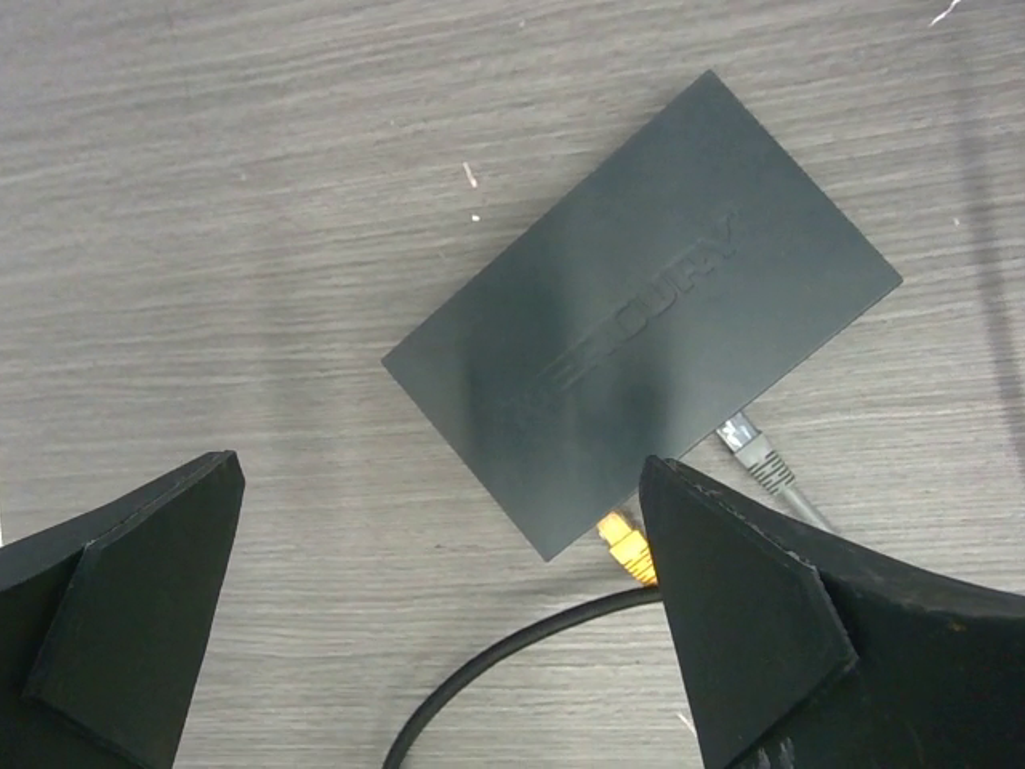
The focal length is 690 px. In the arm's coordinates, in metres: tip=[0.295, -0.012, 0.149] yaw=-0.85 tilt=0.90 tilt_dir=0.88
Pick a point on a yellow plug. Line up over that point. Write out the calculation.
Yellow plug: at (623, 537)
Spot straight below the gripper: (501, 437)
Offset right in the image ≈ 0.045 m
Offset up in the image ≈ -0.038 m
Image right, in the arm's axes = (cos(yaw), sin(yaw)) = (cos(-0.85), sin(-0.85)) = (0.660, -0.751)
Image up, in the arm's axes = (-sin(yaw), cos(yaw)) = (0.751, 0.660)
Move = offset right × image right + offset up × image up = 0.045 × (0.660, -0.751) + (-0.038) × (0.751, 0.660) = (0.001, -0.059) m
Goal = tip + move = (0.295, -0.012) + (0.001, -0.059) = (0.296, -0.071) m
Length of the move = √(0.001² + (-0.059)²) = 0.059 m
Lined up before the move (within 0.02 m)? 0.059 ≥ 0.02, so no
